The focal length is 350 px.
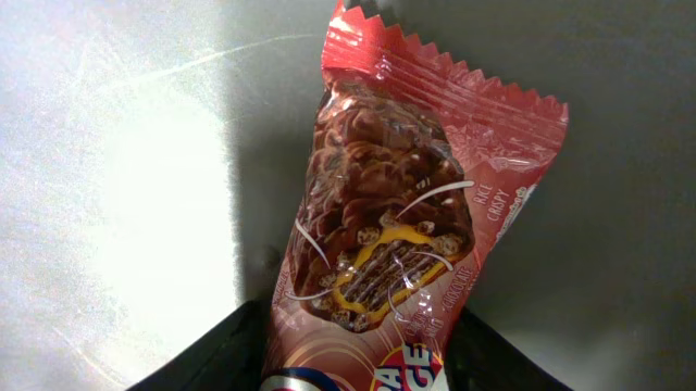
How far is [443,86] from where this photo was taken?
0.07 metres

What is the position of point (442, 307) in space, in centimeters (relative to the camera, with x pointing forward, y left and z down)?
(7.3, -1.9, 2.3)

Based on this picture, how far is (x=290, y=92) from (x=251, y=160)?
18 millimetres

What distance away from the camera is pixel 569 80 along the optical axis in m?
0.08

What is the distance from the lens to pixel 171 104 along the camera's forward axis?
3.19 inches

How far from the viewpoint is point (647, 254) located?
0.09m

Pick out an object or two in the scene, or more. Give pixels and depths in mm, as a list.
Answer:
- red snack packet [397,206]: 70 mm

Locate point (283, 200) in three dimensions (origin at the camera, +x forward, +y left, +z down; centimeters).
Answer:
(8.7, 1.6, 0.1)

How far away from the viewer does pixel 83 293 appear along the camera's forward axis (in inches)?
3.69

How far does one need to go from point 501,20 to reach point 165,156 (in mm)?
82

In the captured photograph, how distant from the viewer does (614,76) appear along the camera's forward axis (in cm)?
7.8

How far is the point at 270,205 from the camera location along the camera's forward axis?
87 millimetres

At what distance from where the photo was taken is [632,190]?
0.277ft

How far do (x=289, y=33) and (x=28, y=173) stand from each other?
72 mm
